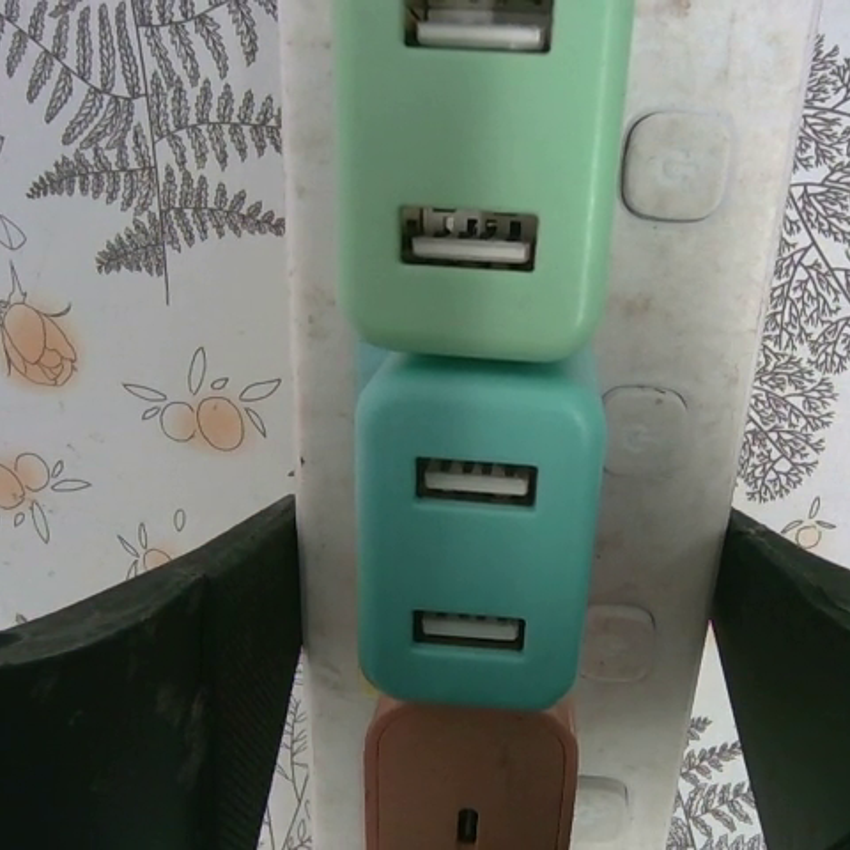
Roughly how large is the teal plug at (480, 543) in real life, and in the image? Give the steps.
Real size: about 4.5 cm
Edges: (480, 362), (480, 705)
Apparent size = 705 - 362 = 343 px
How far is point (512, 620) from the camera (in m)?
0.09
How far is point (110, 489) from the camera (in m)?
0.17
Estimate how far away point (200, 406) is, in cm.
15.6
